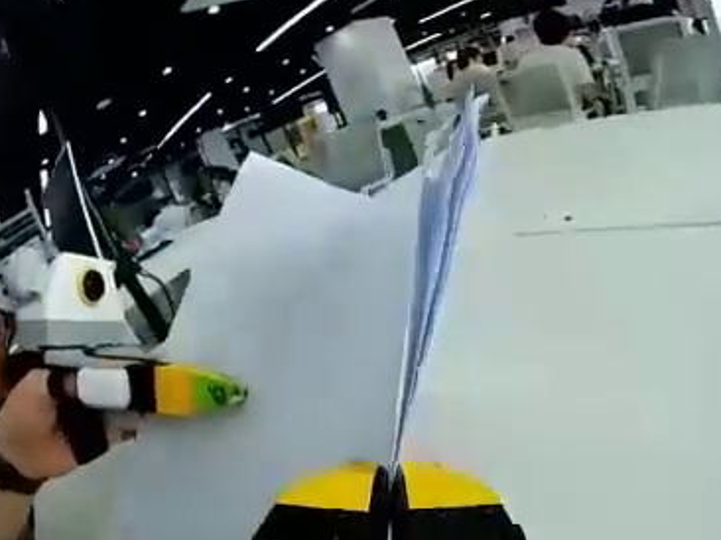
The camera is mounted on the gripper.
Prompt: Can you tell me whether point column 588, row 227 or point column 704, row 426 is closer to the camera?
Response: point column 704, row 426

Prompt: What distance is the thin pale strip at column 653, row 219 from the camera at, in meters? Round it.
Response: 0.33

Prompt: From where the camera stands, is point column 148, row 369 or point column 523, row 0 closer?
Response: point column 148, row 369

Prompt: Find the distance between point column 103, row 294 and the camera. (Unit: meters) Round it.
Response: 0.25

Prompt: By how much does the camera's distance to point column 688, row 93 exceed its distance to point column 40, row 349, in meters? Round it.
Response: 0.56

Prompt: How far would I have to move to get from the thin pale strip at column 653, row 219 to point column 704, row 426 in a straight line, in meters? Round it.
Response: 0.25

